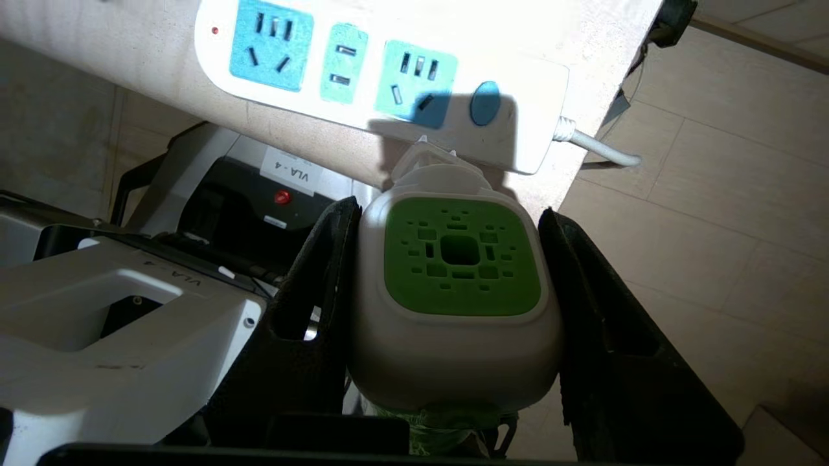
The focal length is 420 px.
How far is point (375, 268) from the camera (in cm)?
8.8
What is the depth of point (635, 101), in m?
0.93
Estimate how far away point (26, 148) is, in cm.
103.4
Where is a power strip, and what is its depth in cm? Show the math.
Pixel: (340, 66)
Endpoints: (195, 22), (558, 120)
Apparent size = √((558 - 195)² + (120 - 22)²) = 376 px
True size ≈ 16.9 cm
Depth = focal length · true size / apparent size = 420 · 16.9 / 376 = 18.9 cm
